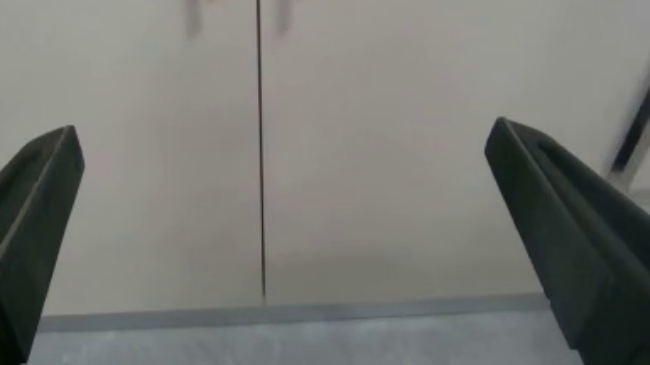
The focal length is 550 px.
> Depth check: which is nearer the camera, the point at (x=210, y=122) or the point at (x=162, y=16)?
point at (x=162, y=16)
> Using depth, how far is the point at (x=622, y=85) from the point at (x=162, y=16), in meters? Leave out the unit.
0.471
> Need to know if the point at (x=227, y=348) is further from the camera than the point at (x=427, y=200).
yes
> What depth does the camera see the point at (x=198, y=210) at, in meters? Leave out the unit.
0.635
> Which is more close to camera, the point at (x=622, y=85) or the point at (x=406, y=286)?
point at (x=622, y=85)
